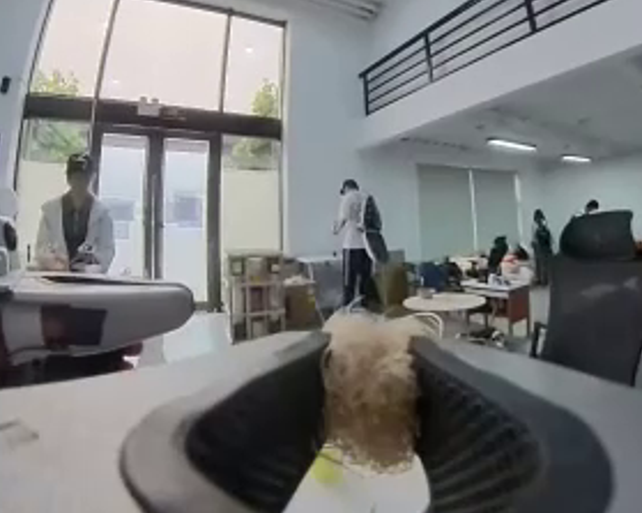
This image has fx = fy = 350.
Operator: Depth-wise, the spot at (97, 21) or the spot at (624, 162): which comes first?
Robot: spot at (97, 21)
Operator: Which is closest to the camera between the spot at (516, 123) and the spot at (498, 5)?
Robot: spot at (498, 5)
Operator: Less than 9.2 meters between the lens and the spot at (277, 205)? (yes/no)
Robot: Yes
